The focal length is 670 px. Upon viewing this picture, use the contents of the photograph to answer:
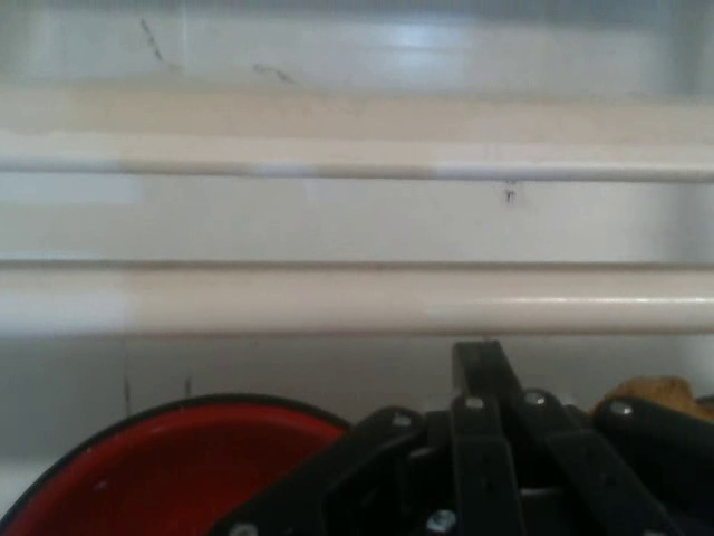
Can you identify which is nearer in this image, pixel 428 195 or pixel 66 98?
pixel 66 98

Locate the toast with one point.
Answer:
[658,393]

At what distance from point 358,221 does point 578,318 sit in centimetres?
15.4

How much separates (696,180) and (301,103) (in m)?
0.098

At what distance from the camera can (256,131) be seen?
15.4 centimetres

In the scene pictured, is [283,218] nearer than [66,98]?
No

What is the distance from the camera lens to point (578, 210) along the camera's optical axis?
1.065ft

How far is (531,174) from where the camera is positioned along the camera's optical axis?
161 millimetres

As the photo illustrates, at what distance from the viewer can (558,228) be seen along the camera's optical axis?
1.051 feet

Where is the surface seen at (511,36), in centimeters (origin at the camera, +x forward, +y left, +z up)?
(35.4, -8.0, 12.1)

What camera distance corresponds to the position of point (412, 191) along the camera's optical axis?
1.045ft

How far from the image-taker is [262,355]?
0.284 metres

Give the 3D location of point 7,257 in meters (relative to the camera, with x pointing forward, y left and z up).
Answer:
(0.287, 0.148, 0.004)

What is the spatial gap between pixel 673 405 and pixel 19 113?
191 mm

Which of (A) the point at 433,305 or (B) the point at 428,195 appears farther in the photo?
(B) the point at 428,195

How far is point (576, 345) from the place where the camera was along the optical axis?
0.985 ft

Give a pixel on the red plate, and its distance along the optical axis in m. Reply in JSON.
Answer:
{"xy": [169, 470], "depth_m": 0.238}

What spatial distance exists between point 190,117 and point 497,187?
0.201 meters

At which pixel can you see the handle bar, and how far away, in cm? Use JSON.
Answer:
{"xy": [357, 299], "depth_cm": 16.6}

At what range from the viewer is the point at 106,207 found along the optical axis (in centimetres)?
29.9
